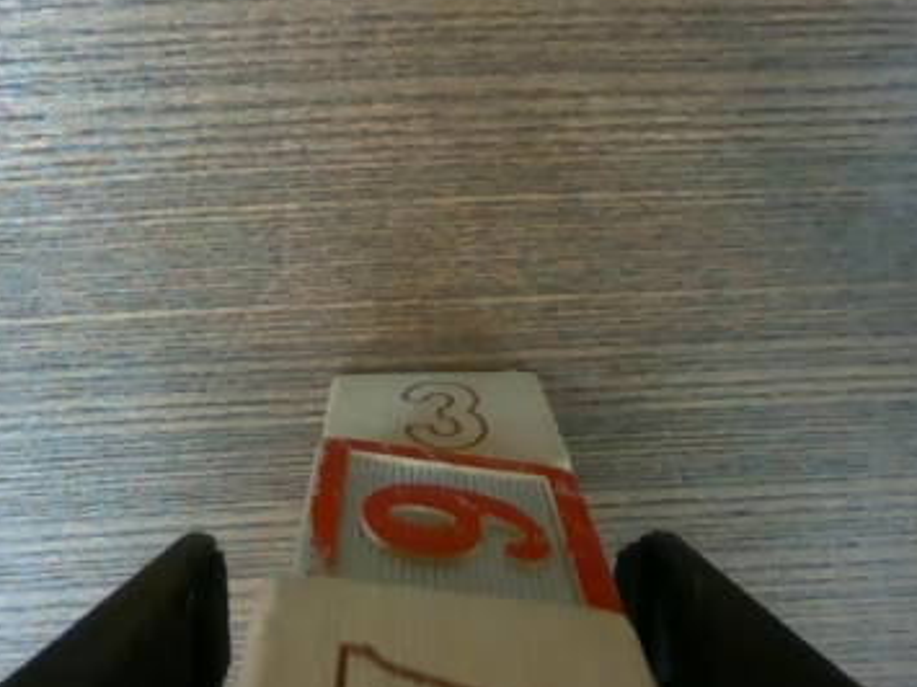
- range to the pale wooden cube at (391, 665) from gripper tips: 36 mm
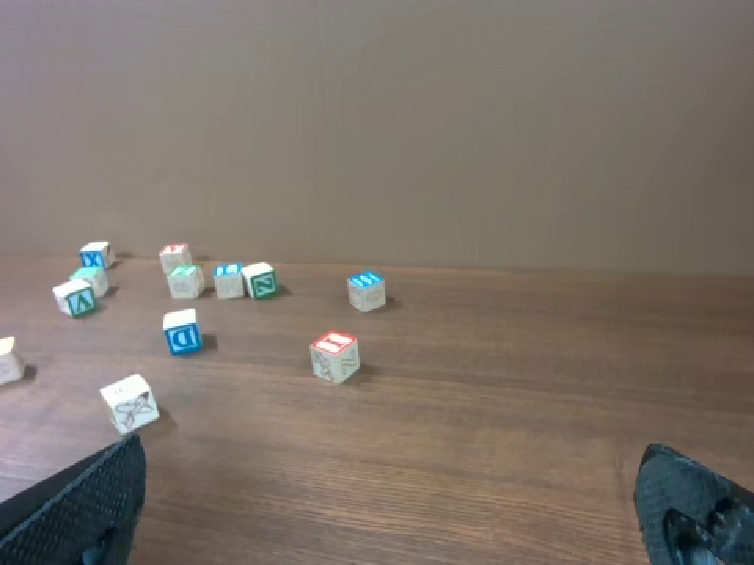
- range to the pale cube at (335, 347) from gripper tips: 328 mm
